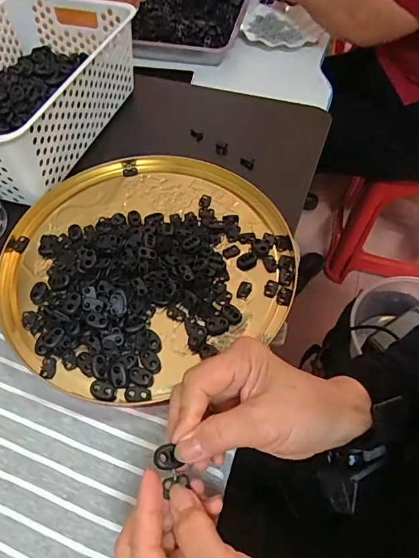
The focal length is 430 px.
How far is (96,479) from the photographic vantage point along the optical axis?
1.094 ft

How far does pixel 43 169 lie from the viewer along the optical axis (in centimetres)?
46.8

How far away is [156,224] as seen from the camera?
1.506ft

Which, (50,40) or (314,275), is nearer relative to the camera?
(50,40)

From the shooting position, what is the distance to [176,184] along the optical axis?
51.0cm

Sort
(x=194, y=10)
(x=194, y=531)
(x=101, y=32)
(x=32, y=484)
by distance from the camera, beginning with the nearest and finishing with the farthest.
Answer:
(x=194, y=531)
(x=32, y=484)
(x=101, y=32)
(x=194, y=10)

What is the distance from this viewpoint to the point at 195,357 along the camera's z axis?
0.39 meters

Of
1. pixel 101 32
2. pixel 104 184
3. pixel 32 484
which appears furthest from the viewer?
pixel 101 32

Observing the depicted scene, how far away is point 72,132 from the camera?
1.648ft

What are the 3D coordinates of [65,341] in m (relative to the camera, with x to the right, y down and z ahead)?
(-0.130, 0.056, 0.385)

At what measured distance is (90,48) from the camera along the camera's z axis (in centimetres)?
62.3

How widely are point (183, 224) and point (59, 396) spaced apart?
8.30 inches

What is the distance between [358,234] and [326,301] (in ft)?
0.73

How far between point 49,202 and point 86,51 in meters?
0.29

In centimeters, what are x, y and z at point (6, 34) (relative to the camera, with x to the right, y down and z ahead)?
(-29.4, -35.5, 59.4)

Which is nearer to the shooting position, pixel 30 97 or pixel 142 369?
pixel 142 369

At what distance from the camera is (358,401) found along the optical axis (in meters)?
0.30

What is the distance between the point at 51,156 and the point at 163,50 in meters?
0.51

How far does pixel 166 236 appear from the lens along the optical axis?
1.465ft

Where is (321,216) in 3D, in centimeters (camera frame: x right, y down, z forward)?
(39.6, -22.5, 155.3)

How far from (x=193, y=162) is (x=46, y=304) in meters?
0.24

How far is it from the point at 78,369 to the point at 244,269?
0.608ft

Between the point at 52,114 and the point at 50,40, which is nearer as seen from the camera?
the point at 52,114
